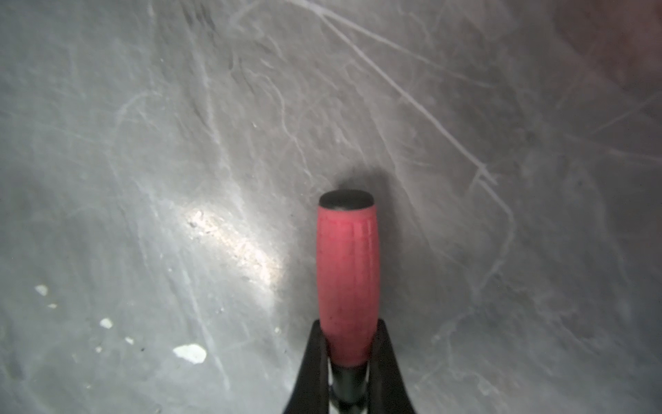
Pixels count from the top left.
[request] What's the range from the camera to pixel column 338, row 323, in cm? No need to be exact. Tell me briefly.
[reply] Its depth is about 8 cm.
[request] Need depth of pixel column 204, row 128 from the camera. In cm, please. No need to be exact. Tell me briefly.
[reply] Approximately 9 cm.
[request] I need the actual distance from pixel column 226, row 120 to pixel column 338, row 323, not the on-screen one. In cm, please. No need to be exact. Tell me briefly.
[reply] Best guess: 8 cm.
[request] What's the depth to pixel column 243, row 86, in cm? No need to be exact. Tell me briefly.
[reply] Maybe 8 cm.
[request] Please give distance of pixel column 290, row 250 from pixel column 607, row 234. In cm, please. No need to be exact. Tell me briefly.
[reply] roughly 13 cm
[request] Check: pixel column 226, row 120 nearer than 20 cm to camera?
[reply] yes
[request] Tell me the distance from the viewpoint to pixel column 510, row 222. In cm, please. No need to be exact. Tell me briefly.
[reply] I'd say 9 cm.
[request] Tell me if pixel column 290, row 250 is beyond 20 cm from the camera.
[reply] no
